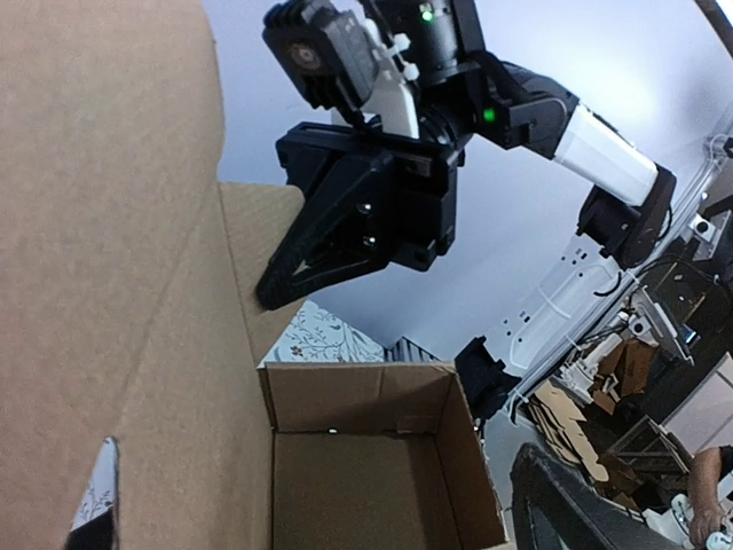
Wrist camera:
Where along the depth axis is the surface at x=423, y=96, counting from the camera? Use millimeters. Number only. 230
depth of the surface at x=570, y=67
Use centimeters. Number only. 53.3
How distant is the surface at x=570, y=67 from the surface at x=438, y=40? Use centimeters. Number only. 49.4
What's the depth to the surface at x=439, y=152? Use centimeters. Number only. 17.6
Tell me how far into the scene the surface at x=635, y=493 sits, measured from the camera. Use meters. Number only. 2.325
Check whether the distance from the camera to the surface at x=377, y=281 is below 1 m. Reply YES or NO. YES
